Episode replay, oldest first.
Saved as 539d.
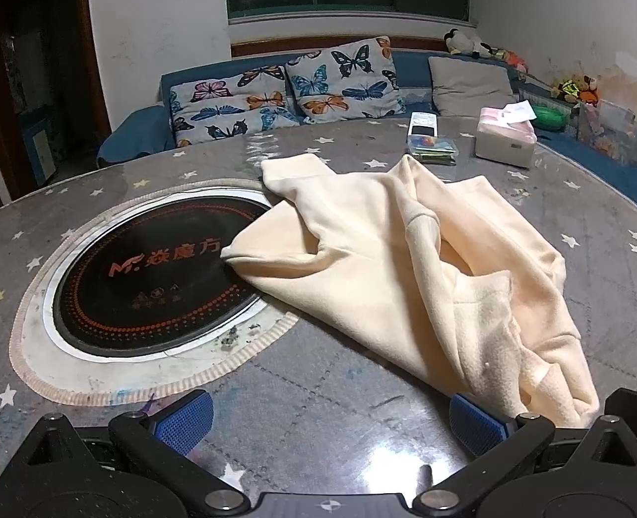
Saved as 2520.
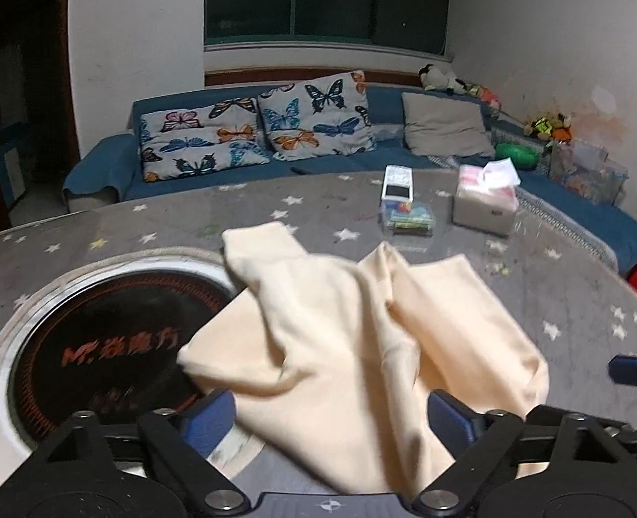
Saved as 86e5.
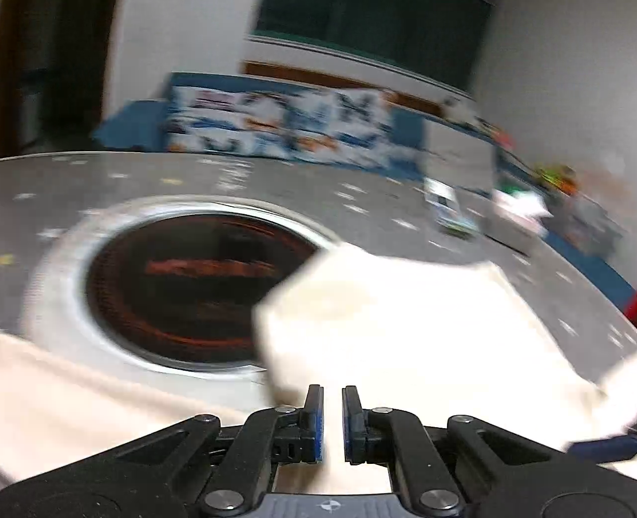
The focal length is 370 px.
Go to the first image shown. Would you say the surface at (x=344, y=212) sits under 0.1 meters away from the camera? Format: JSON {"value": false}
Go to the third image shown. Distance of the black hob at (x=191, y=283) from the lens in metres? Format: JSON {"value_m": 0.29}
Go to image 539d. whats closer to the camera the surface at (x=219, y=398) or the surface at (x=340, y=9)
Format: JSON {"value": "surface at (x=219, y=398)"}
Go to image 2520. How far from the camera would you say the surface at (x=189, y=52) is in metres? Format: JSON {"value_m": 1.73}
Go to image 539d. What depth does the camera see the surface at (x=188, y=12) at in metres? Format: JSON {"value_m": 1.63}
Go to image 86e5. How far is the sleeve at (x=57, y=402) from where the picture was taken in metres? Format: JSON {"value_m": 0.16}
